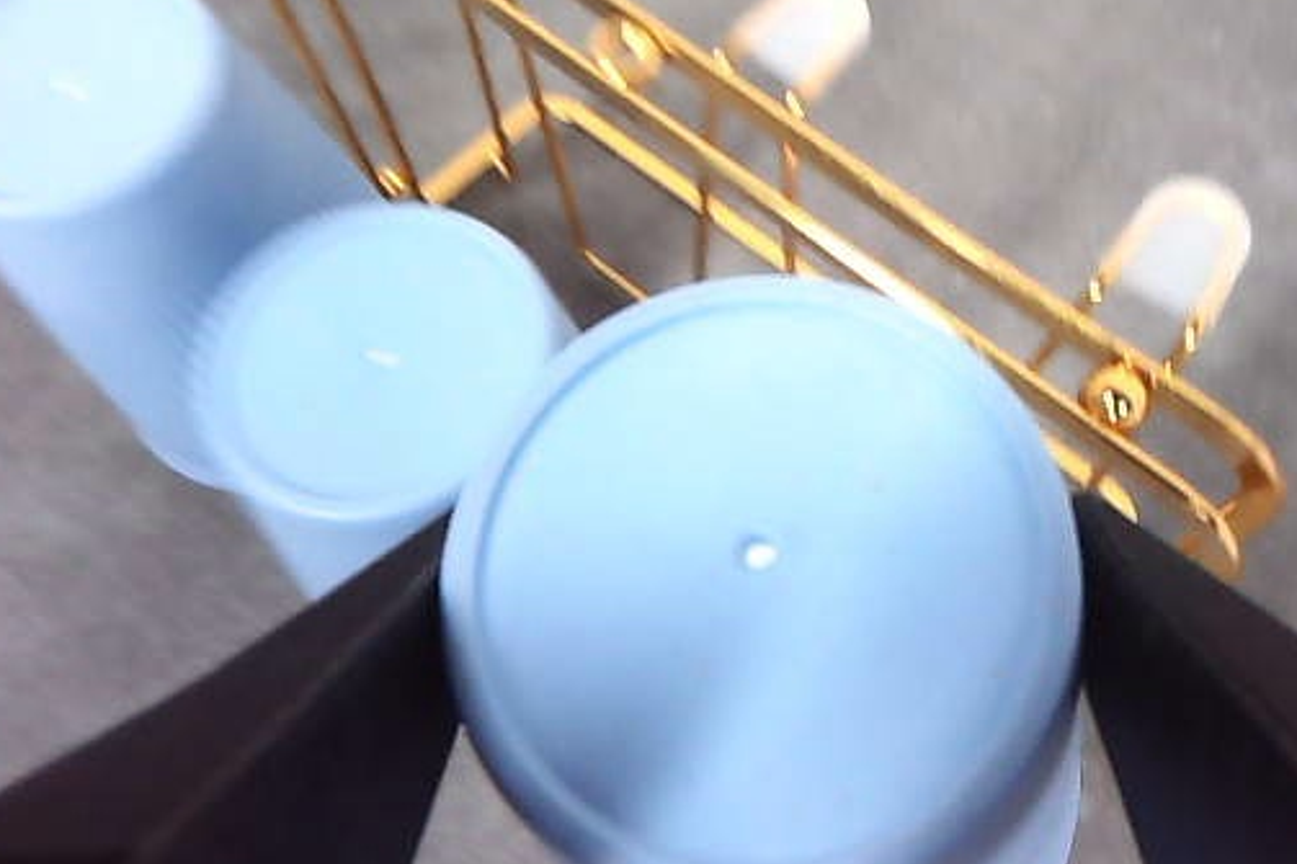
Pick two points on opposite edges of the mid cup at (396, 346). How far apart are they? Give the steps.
Actual size ≈ 5.7 cm
Edge pixels: (222, 473), (525, 253)
Size in pixels = √((525 - 222)² + (473 - 253)²) = 374 px
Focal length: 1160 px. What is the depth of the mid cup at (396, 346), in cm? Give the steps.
Depth = focal length × actual size / size in pixels = 1160 × 5.7 / 374 = 17.7 cm
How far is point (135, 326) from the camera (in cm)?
22.7
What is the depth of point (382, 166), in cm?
37.6
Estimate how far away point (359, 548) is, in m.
0.181
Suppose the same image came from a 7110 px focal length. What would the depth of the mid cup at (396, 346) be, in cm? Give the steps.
Depth = focal length × actual size / size in pixels = 7110 × 5.7 / 374 = 108.4 cm
